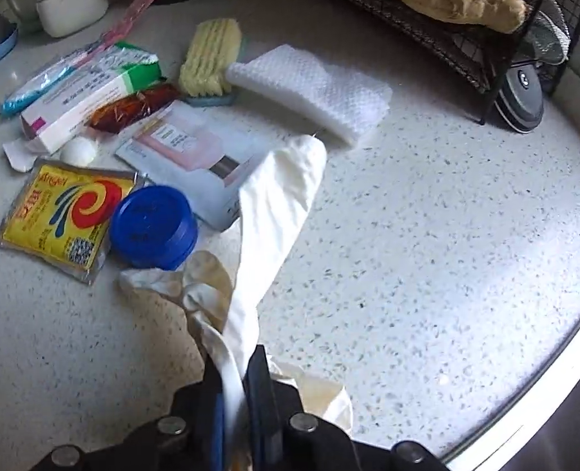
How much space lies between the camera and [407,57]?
252 mm

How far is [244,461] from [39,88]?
12.68 inches

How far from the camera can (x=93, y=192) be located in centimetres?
17.4

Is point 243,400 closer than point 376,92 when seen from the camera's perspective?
Yes

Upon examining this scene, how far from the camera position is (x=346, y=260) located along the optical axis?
16.3 centimetres

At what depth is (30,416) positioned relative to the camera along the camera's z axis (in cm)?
11.6

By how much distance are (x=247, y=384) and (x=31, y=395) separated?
13.0cm

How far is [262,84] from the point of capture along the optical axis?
0.194 meters

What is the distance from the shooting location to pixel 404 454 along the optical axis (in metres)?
0.055

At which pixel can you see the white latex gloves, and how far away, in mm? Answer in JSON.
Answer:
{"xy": [271, 223], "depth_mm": 109}

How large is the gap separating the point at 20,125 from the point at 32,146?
0.236ft

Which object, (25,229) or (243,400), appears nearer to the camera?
(243,400)

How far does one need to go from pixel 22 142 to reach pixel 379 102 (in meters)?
0.266

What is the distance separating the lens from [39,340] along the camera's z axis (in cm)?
13.6

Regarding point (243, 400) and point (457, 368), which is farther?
point (457, 368)

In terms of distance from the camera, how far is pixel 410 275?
160 millimetres

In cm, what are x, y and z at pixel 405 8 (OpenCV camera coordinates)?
(10.1, -18.5, 22.4)

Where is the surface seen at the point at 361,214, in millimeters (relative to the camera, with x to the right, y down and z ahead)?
(37, -11, 176)
